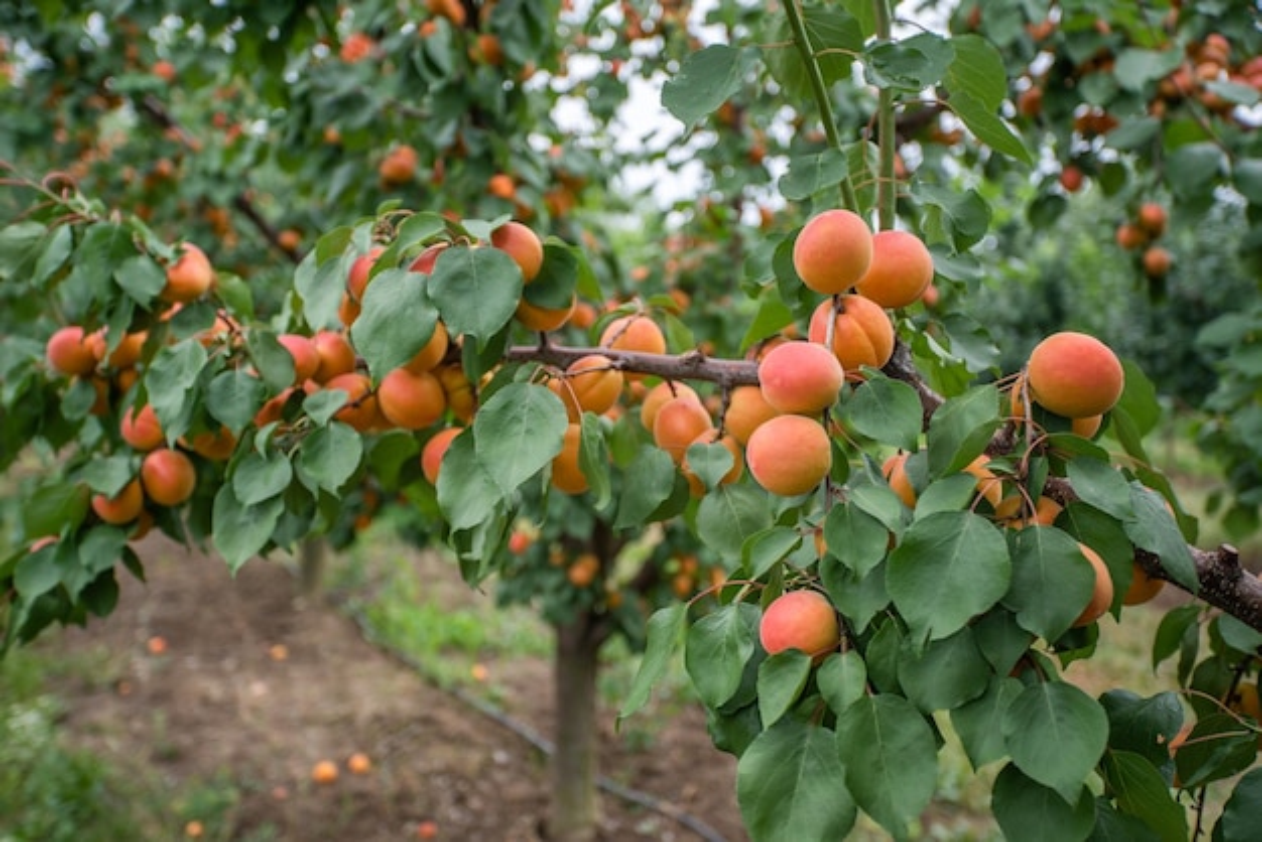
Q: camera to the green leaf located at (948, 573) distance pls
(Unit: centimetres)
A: 59.5 centimetres.
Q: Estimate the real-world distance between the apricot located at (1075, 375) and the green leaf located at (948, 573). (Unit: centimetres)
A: 14.8 centimetres.
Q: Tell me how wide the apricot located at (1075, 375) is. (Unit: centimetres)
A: 4.3 centimetres.
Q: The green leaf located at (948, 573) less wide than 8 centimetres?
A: Yes.
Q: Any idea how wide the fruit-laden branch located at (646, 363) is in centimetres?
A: 1.1 centimetres.
